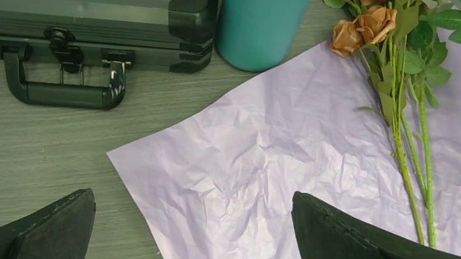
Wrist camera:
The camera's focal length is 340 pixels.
Where is the crinkled lilac wrapping paper located at (x=282, y=139) left-right relative to the gripper fingers, and how far (centimeters)? Format: JSON Use signs: + is left.
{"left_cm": -10.3}

Gripper needs to go left or right to reach the black hard-shell carrying case located at (x=118, y=17)? Format: JSON
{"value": "left"}

Is the crinkled lilac wrapping paper located at (x=282, y=139) beyond where the jaws end up after a 10 cm advance along their pointing direction? Format: JSON
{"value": true}

Would moving the gripper 30 cm in its pointing direction leave it still before the black hard-shell carrying case located at (x=118, y=17)? Format: JSON
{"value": false}

